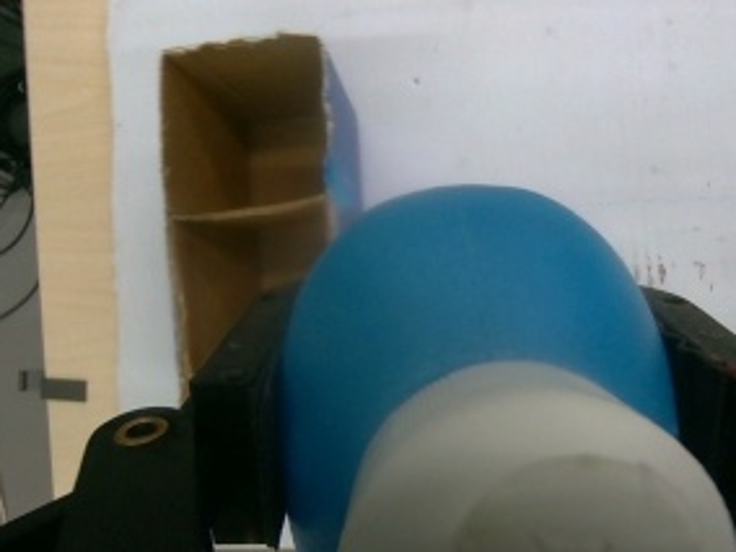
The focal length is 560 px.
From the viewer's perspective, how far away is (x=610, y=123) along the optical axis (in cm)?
47.8

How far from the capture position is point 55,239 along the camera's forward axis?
1.822 ft

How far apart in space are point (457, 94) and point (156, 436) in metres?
0.469

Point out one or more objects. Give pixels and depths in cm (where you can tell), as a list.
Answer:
- blue bottle (470, 325): 7.3 cm
- open cardboard box (242, 208)
- white sheet (584, 117): 48.0 cm

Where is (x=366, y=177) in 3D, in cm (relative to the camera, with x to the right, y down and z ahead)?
(0.0, -8.7, 50.1)

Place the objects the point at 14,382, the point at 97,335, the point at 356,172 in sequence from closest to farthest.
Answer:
the point at 356,172 → the point at 97,335 → the point at 14,382

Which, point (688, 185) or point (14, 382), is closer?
point (688, 185)

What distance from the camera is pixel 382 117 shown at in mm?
499

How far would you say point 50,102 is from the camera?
1.802ft

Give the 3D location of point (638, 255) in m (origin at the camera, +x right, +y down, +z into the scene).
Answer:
(0.240, -0.018, 0.482)

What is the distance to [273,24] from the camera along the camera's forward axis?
1.665 feet

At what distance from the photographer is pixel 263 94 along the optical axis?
0.429m

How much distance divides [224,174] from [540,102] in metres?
0.274

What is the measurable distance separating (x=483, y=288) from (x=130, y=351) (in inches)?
20.79

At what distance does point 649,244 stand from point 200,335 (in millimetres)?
378

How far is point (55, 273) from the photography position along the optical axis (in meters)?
0.557

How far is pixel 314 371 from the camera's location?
0.263 feet

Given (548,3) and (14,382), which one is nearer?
(548,3)
